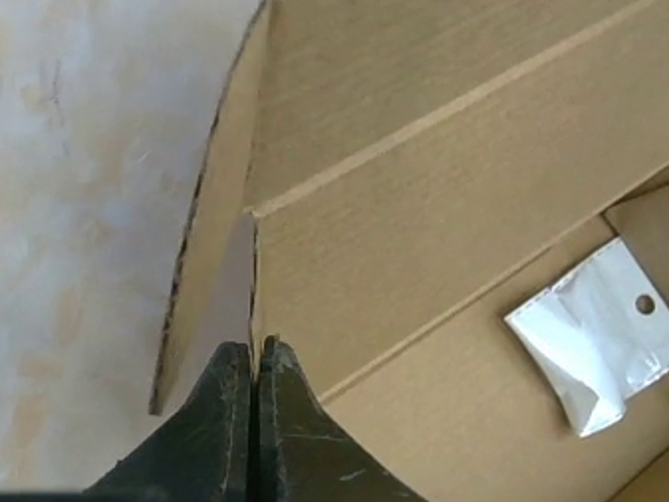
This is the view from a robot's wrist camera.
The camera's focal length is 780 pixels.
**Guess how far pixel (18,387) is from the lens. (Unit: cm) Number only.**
22.2

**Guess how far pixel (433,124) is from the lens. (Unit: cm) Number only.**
14.8

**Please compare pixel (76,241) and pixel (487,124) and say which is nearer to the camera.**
pixel (487,124)

